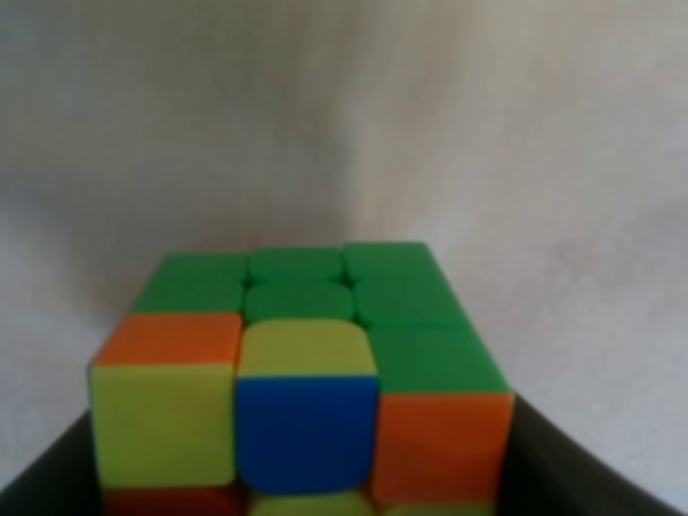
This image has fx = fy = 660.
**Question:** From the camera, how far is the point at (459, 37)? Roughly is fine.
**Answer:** Looks like 18 centimetres.

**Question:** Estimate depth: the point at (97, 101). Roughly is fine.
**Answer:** That's 17 centimetres.

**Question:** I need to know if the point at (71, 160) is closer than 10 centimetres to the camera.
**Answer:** No.

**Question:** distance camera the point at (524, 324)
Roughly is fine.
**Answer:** Roughly 21 centimetres from the viewpoint.

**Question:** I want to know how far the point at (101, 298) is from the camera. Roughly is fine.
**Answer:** About 19 centimetres from the camera.

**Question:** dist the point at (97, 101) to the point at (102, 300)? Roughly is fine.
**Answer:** Roughly 5 centimetres in a straight line.

